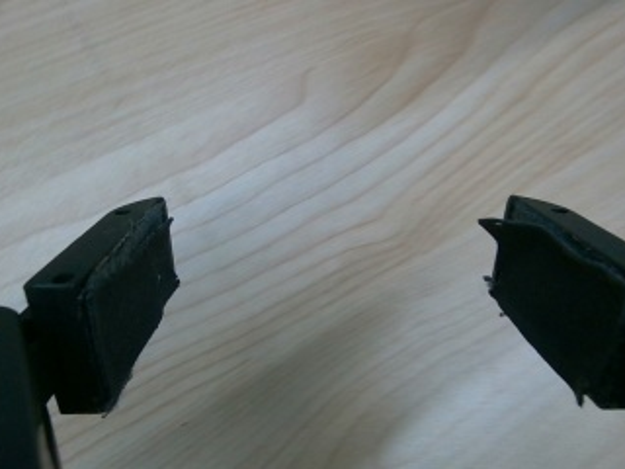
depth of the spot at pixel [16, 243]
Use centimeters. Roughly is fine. 13 cm
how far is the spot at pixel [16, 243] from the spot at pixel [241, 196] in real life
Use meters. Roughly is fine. 0.07 m
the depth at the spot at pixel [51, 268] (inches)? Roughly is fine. 3 in
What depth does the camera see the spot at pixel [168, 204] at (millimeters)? 145 mm
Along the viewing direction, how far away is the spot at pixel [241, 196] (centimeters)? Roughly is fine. 15 cm
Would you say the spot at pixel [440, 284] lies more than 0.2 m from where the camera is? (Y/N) N
